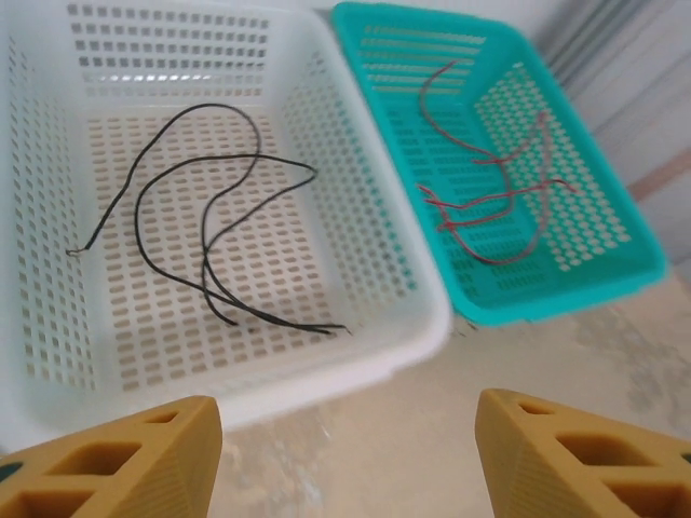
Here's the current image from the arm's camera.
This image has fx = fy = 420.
Input: To set a cup down right next to the white basket @ x=106, y=340, which side of the image should it go on, left or right?
A. right
B. left
Output: B
Input: Which side edge of the image, left or right, would the white basket @ x=106, y=340 reach if pushed sideways along the longest route out?
A. left
B. right
Output: B
